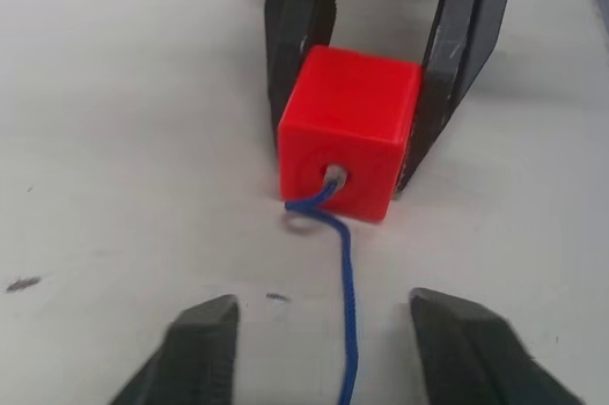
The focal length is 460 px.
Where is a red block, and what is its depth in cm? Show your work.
Position in the image: (347, 116)
Opposite edges: (282, 118), (406, 145)
Size in the image = sqrt((406 - 282)^2 + (145 - 118)^2) = 127 px
True size ≈ 2.9 cm
Depth = focal length * true size / size in the image = 460 * 2.9 / 127 = 10.5 cm
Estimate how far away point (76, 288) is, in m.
0.113
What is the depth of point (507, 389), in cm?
6.4
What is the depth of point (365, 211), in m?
0.119
